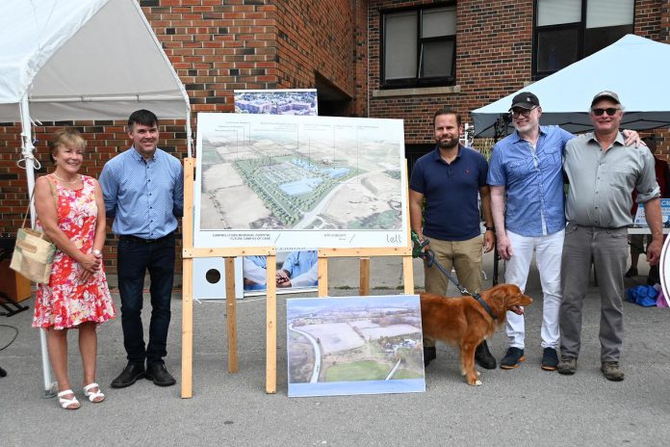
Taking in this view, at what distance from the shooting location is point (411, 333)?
143 inches

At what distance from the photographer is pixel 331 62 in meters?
9.30

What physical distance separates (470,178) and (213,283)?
360cm

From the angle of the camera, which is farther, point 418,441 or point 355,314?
point 355,314

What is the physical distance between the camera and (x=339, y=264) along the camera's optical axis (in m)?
7.90

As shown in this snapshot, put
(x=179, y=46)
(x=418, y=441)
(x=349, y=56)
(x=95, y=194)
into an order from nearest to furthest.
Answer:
(x=418, y=441)
(x=95, y=194)
(x=179, y=46)
(x=349, y=56)

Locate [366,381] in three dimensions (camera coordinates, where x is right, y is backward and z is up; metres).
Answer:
(0.22, -3.56, -1.12)

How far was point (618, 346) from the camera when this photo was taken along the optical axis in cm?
385

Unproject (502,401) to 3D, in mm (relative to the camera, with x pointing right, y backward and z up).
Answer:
(1147, -3449, -1219)

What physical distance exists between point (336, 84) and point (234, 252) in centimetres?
672

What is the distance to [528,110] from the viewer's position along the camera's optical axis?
150 inches

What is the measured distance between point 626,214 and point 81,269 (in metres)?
3.90

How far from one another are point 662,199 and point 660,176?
1.55 feet

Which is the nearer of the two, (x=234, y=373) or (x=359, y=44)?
(x=234, y=373)

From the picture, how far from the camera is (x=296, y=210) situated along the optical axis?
3.72 m

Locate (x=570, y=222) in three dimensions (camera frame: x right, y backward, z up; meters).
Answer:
(1.83, -3.91, 0.01)

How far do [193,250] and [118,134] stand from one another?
376 centimetres

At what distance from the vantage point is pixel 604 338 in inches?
152

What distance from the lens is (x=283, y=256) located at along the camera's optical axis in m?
6.35

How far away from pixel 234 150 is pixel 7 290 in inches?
162

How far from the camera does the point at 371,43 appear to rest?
1146cm

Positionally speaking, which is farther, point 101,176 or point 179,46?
point 179,46

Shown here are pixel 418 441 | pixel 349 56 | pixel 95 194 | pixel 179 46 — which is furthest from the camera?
pixel 349 56
